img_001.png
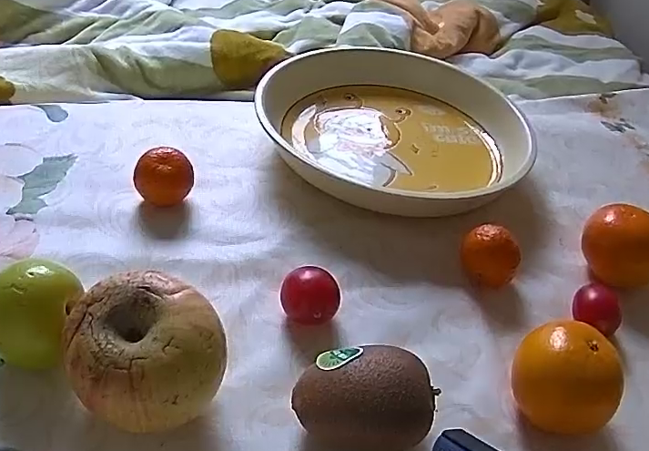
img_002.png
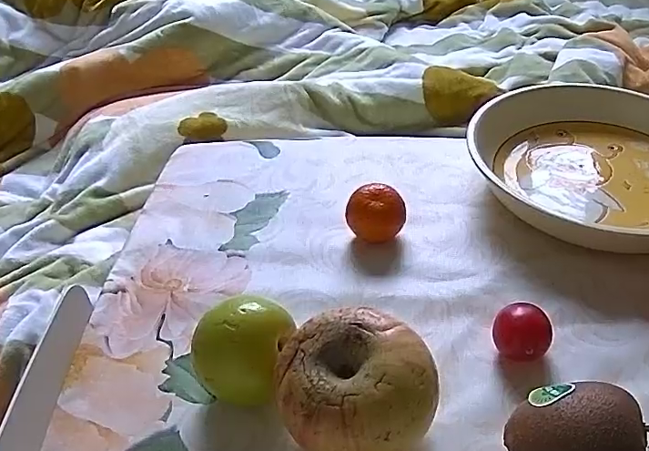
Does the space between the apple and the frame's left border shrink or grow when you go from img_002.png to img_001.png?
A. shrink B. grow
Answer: A
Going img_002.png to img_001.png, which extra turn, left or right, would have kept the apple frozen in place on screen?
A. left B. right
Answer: A
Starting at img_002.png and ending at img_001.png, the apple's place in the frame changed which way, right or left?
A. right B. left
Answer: B
